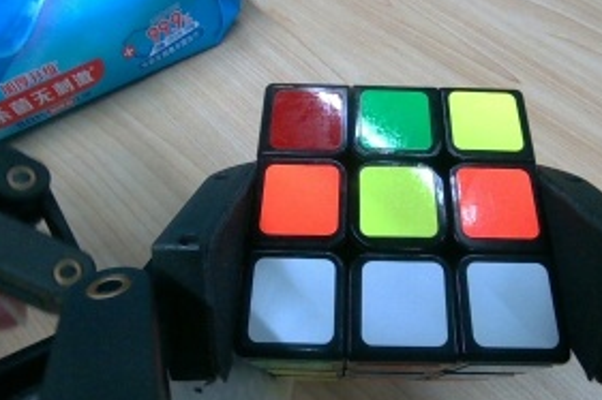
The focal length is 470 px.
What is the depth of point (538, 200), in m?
0.081
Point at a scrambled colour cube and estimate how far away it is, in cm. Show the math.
Position in the image: (395, 125)
Opposite edges: (253, 231), (545, 231)
Apparent span = 545 - 253 = 292 px
True span ≈ 4.9 cm
Distance from the camera = focal length · true span / apparent span = 470 · 4.9 / 292 = 7.9 cm
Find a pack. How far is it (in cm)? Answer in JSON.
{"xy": [52, 9], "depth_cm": 20.1}
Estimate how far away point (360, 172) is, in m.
0.082
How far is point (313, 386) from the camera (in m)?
0.172
